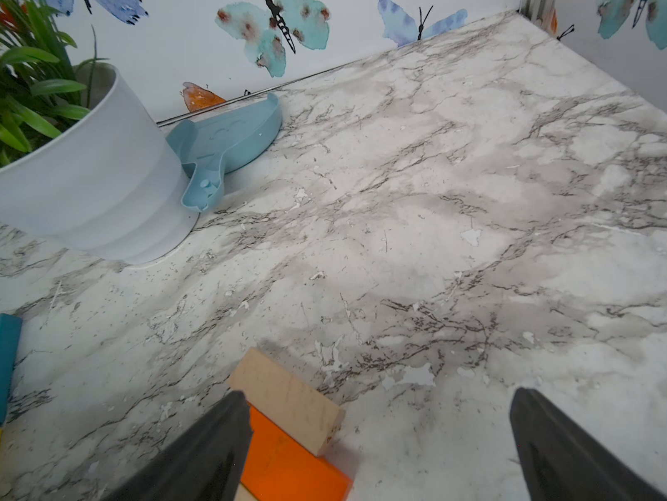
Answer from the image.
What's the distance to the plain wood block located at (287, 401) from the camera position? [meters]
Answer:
Estimated at 0.169m.
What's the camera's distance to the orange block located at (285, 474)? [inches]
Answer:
Somewhere near 6.0in.
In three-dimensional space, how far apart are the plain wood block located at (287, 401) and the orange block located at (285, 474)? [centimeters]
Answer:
About 3.3cm apart.
